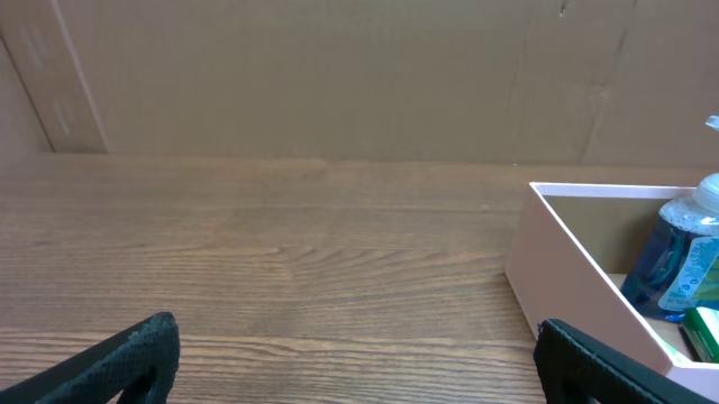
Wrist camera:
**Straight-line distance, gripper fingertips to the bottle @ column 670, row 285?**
32.8 centimeters

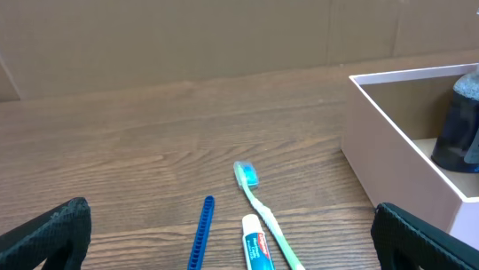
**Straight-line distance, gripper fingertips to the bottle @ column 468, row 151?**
32.6 centimeters

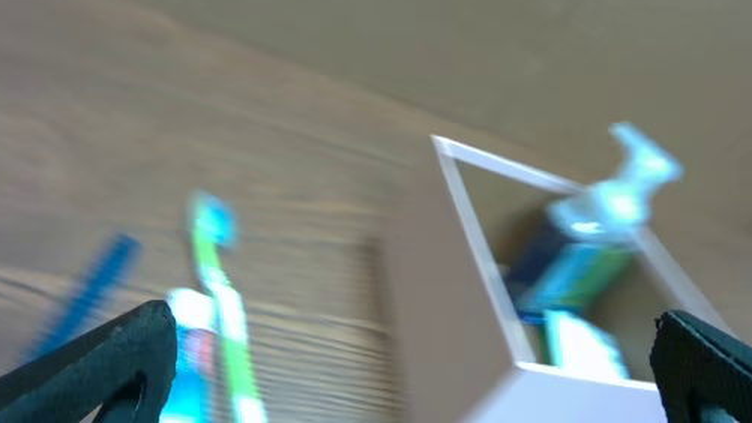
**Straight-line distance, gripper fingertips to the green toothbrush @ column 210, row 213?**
25.4 centimeters

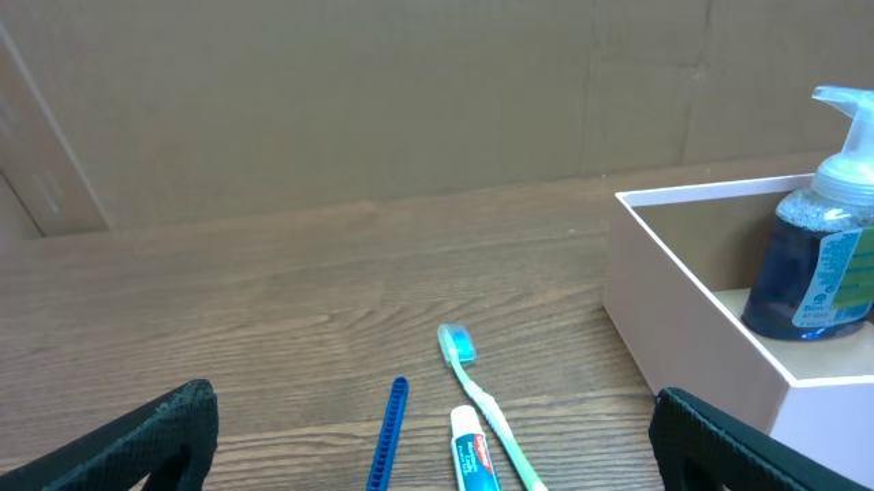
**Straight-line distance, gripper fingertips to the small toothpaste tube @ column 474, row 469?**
16.6 centimeters

